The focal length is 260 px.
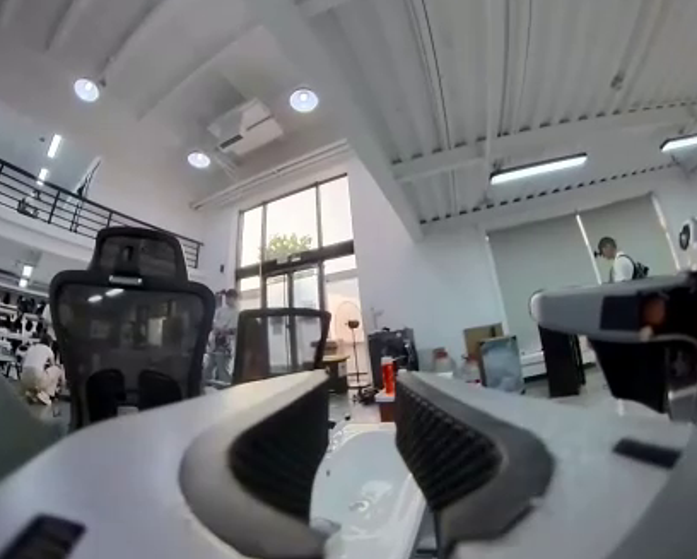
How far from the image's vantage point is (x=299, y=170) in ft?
17.130

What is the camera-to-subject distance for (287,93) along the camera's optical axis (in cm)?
414.3

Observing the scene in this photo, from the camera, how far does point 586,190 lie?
10.705ft

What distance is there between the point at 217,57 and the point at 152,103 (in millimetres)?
1879

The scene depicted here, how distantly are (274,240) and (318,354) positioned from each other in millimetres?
4810

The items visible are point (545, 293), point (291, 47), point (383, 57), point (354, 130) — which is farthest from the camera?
point (354, 130)

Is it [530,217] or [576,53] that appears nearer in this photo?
[576,53]

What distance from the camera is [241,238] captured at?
6.006 m

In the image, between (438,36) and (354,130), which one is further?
(354,130)

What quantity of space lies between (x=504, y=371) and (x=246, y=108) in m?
5.994

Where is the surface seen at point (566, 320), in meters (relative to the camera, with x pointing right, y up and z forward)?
(0.127, -0.028, 0.123)

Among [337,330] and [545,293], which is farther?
[337,330]

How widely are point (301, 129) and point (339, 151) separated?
1032 mm

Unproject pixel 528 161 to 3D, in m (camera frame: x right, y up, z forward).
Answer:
(2.266, 1.447, 2.581)

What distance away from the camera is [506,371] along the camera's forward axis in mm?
3071

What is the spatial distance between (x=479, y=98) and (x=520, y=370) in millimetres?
3299

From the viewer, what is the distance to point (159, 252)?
0.713 m

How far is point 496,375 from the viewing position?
312.3 centimetres

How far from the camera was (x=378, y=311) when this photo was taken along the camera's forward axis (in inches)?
170.98

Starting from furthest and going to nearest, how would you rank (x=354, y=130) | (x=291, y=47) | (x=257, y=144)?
(x=257, y=144), (x=354, y=130), (x=291, y=47)

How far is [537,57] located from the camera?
3.940ft

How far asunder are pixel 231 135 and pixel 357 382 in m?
4.908

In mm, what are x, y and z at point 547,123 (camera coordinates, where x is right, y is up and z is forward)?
(2035, 1557, 1903)
